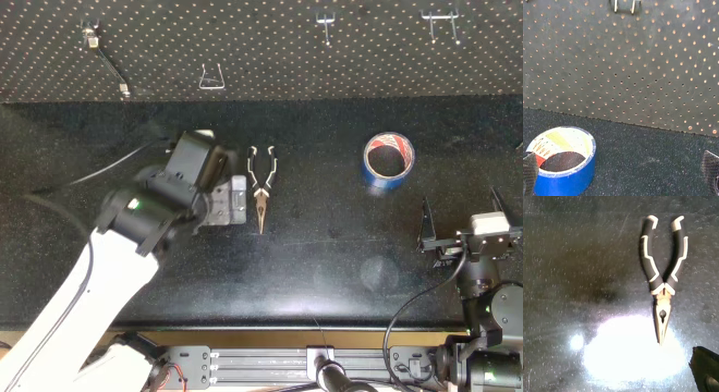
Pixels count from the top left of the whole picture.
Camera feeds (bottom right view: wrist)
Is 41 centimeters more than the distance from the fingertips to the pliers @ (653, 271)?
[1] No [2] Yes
2
